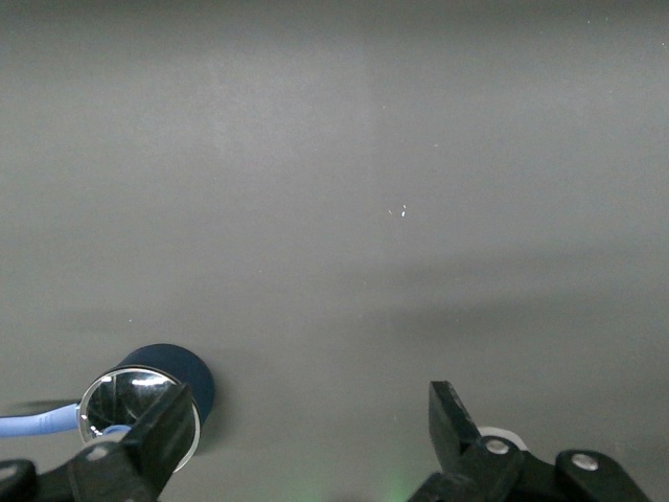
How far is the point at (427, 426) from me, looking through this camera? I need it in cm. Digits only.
65.7
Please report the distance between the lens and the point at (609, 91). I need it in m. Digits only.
0.542
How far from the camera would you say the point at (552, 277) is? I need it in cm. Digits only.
60.0
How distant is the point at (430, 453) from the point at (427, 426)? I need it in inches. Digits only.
2.0
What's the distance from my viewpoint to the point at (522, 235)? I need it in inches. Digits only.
23.1
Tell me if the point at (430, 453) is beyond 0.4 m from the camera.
Yes.
